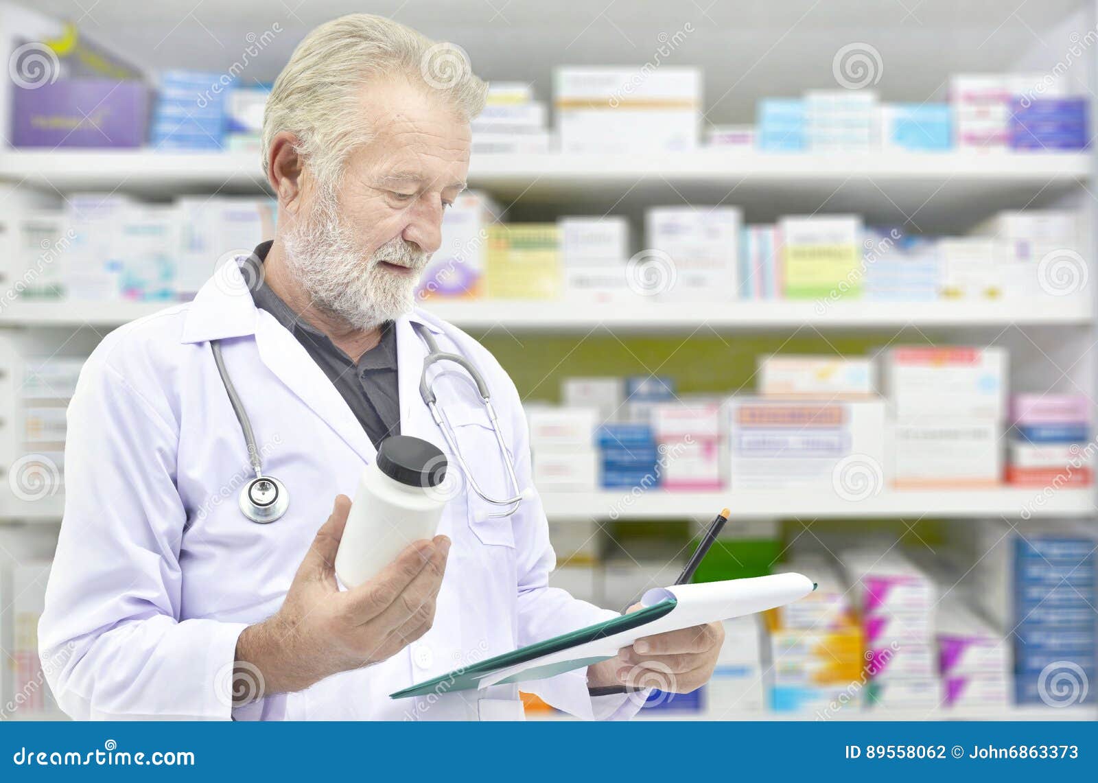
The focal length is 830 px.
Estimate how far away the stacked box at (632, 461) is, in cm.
197.9
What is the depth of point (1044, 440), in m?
1.990
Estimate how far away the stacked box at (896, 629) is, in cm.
201.6
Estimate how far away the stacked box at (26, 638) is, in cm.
196.4
